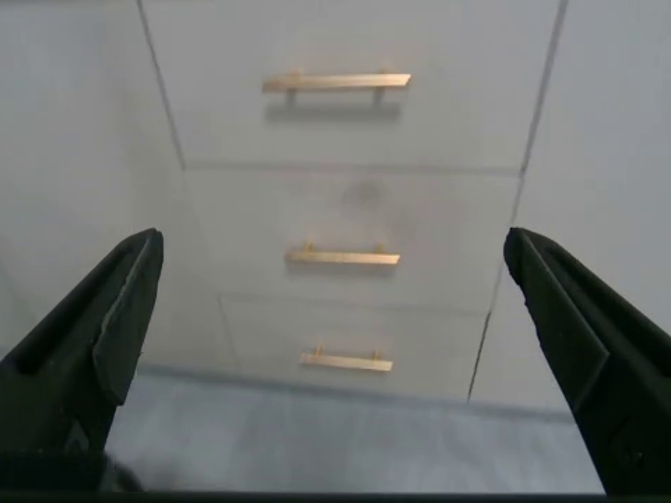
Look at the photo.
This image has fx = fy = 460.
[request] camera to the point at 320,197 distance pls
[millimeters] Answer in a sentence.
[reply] The estimated depth of the point at 320,197 from the camera is 598 mm.
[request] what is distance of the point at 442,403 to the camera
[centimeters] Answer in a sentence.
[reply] From the viewpoint of this photo, the point at 442,403 is 88.7 cm away.
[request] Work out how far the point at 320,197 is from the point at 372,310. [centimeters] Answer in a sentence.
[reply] The vector from the point at 320,197 to the point at 372,310 has a length of 22.3 cm.
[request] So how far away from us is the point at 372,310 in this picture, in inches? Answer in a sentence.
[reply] The estimated depth of the point at 372,310 from the camera is 28.7 in.
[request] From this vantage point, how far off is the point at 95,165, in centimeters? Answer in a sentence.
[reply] Seen from the camera, the point at 95,165 lies at a depth of 59.5 cm.
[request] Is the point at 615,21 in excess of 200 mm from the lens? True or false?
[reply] true
